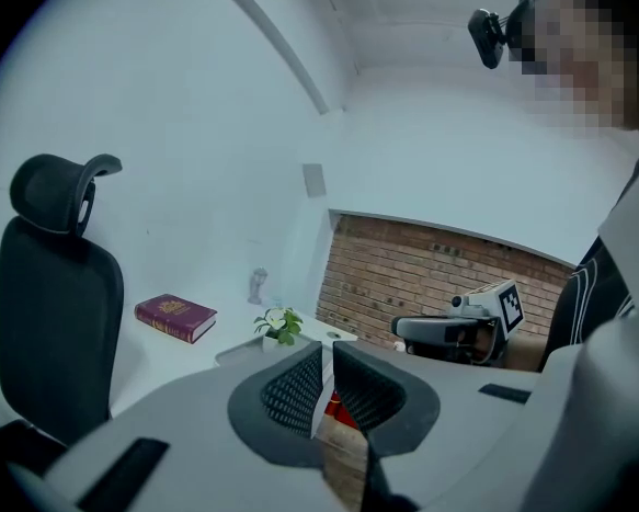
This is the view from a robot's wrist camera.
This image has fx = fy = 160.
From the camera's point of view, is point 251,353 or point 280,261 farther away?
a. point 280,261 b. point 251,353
a
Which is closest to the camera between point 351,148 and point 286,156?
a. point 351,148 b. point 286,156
b
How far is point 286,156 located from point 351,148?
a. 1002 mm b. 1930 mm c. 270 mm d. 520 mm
d
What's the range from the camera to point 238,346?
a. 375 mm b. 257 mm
a
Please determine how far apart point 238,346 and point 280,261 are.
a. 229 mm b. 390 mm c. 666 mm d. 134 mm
c
